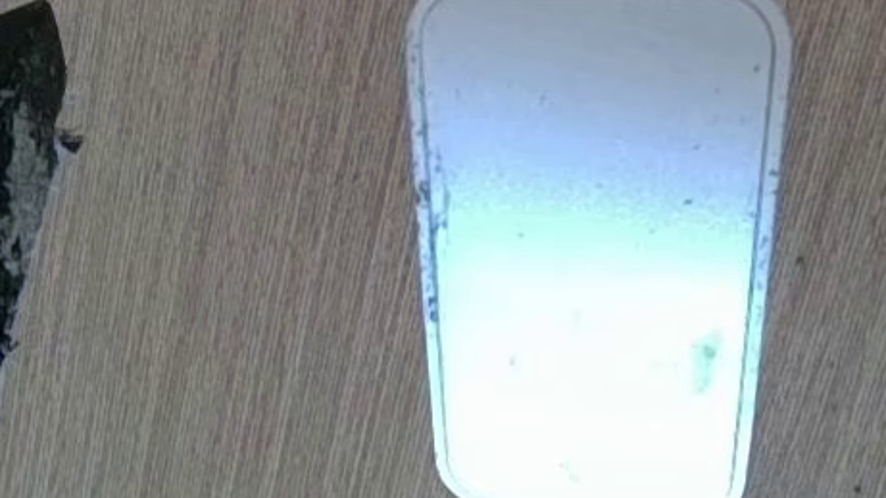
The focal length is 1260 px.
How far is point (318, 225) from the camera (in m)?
0.154
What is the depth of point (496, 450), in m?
0.113
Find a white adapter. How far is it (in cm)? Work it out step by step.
Position in the image: (596, 43)
Endpoints: (416, 163), (779, 163)
Size in the image = 779 - 416 = 363 px
Actual size: about 2.9 cm
Distance from the camera = focal length * actual size / size in the image = 1260 * 2.9 / 363 = 10.1 cm
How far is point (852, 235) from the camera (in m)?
0.144
